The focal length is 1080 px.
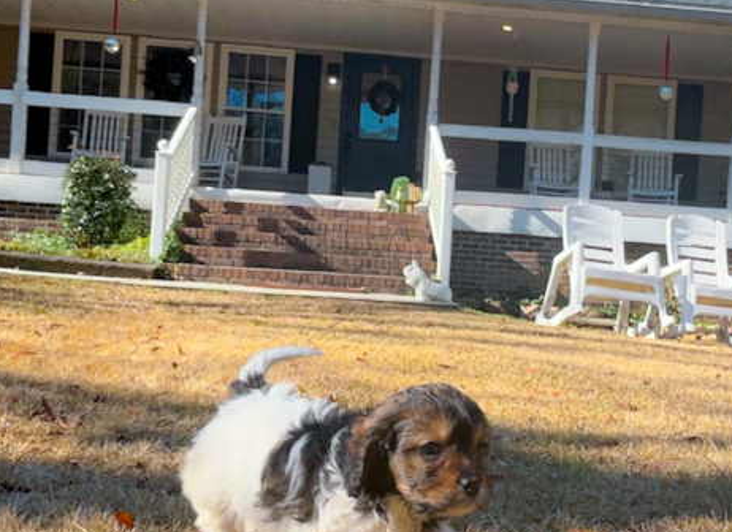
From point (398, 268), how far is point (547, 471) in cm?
1009

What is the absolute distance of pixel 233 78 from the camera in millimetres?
19236

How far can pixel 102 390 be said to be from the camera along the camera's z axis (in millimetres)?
4781

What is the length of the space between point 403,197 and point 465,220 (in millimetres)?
1036

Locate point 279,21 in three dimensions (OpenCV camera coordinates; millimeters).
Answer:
(-1405, -3935, 17842)

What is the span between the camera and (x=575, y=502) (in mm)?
3521

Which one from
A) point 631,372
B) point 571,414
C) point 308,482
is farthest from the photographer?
point 631,372

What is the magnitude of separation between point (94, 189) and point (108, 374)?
928 centimetres

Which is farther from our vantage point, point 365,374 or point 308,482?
point 365,374

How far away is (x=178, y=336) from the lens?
7.08m

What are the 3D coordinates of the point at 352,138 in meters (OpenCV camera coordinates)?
(-0.24, -2.20, 19.07)

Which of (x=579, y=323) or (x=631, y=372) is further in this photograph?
(x=579, y=323)

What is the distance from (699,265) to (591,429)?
9.26 meters

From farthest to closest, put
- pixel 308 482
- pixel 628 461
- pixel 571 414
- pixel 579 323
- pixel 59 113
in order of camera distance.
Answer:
pixel 59 113 → pixel 579 323 → pixel 571 414 → pixel 628 461 → pixel 308 482

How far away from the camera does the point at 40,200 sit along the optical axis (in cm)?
1511

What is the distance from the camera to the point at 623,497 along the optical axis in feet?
12.0

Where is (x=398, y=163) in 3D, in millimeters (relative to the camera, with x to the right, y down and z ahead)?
(562, -1767, 19132)

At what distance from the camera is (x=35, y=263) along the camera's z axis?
1162cm

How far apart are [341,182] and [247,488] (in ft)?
54.4

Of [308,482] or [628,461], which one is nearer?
[308,482]

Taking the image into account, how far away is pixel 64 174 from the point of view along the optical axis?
1502 cm

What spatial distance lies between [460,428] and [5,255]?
10.3m

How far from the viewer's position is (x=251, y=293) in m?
11.3
